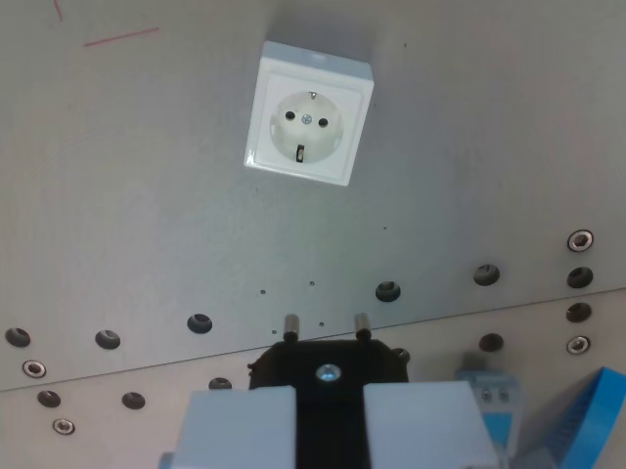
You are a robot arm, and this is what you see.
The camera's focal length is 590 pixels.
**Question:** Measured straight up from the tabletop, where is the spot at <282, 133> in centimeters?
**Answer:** 3.8 cm.

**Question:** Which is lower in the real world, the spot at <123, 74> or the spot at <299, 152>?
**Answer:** The spot at <123, 74>.

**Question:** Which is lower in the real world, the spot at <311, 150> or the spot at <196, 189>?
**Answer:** The spot at <196, 189>.

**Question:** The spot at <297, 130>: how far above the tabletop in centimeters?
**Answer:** 3.4 cm.

